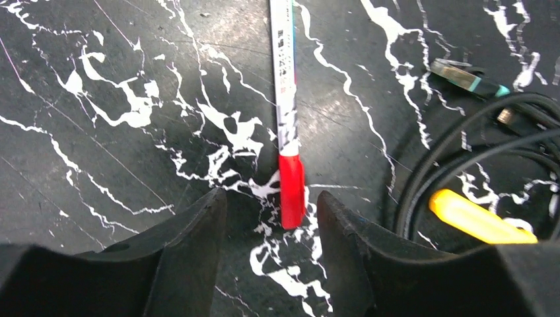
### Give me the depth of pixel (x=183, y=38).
13.4 cm.

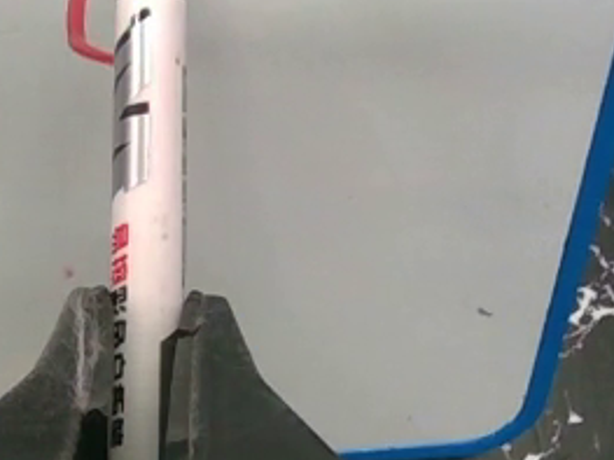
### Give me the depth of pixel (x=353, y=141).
20.4 cm.

